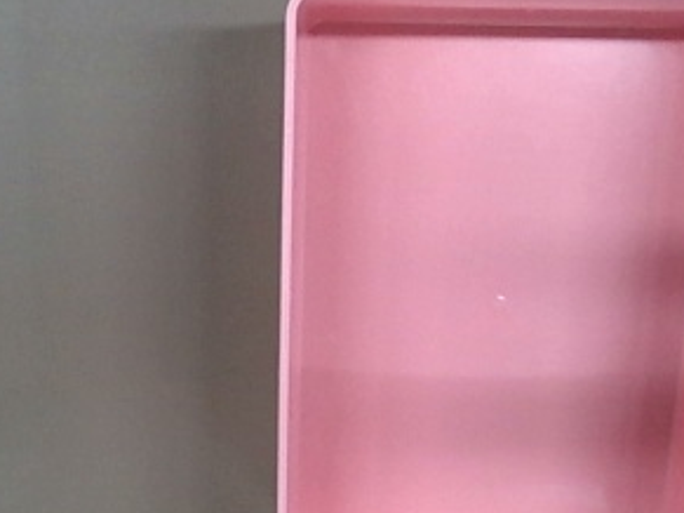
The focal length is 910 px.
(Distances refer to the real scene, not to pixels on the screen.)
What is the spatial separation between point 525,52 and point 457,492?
252mm

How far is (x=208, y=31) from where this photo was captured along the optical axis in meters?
0.474

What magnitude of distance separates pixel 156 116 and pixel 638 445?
13.07 inches

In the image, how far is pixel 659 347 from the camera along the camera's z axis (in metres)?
0.526

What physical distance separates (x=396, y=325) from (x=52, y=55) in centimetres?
23.6

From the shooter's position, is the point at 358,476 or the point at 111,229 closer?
the point at 111,229

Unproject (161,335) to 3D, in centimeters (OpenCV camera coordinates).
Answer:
(-10.2, 4.5, 50.6)

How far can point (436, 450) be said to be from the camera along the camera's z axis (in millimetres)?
531

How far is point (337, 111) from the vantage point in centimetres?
48.8

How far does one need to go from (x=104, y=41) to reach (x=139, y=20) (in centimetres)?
2.2

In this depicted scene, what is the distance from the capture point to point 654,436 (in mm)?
537

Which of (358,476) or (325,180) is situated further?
(358,476)

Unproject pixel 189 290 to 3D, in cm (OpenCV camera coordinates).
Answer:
(-8.5, 1.9, 50.2)

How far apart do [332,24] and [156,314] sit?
0.183 meters

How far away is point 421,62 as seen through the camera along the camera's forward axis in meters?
0.485

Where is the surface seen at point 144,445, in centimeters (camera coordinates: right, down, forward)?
(-11.5, 11.0, 51.9)

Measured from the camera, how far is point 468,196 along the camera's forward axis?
1.645 feet

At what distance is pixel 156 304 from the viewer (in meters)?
0.502

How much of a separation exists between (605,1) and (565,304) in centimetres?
17.0

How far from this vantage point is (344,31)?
1.570 ft

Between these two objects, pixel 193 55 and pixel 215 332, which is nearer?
pixel 193 55
